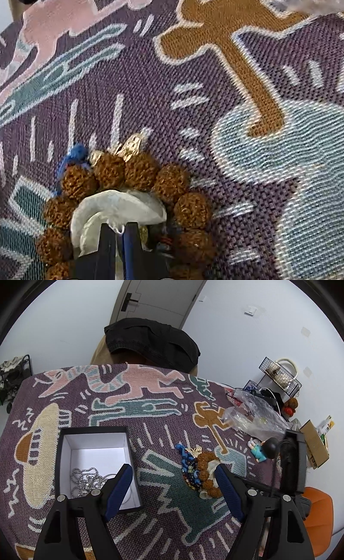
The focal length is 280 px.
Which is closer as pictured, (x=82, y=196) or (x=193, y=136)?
(x=82, y=196)

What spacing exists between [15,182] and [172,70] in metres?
0.16

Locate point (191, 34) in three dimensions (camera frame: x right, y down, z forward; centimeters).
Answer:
(1.9, -8.7, 21.8)

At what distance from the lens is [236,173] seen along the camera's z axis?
0.14 metres

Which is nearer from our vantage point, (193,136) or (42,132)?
(193,136)

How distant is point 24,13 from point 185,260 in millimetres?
381

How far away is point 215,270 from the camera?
0.12 meters

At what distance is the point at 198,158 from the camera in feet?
0.52

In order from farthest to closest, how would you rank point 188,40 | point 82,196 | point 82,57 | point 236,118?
point 82,57, point 188,40, point 236,118, point 82,196

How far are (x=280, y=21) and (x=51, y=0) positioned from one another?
0.29m

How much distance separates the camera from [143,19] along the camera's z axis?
25.8 cm

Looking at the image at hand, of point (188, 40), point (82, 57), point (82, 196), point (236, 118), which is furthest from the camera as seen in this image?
point (82, 57)

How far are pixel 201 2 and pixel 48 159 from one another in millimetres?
197

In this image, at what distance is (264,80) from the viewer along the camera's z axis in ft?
0.56

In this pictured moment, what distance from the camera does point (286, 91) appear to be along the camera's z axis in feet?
0.52

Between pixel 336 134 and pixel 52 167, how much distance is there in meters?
0.20

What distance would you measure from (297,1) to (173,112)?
0.13 meters

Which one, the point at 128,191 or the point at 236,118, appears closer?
the point at 128,191

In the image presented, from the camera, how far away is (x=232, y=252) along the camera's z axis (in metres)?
0.12

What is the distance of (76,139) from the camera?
20.3 centimetres

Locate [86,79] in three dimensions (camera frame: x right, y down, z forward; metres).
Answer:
(-0.075, -0.056, 0.236)

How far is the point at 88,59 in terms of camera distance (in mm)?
256

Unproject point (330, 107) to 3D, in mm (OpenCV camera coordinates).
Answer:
(95, -20, 144)
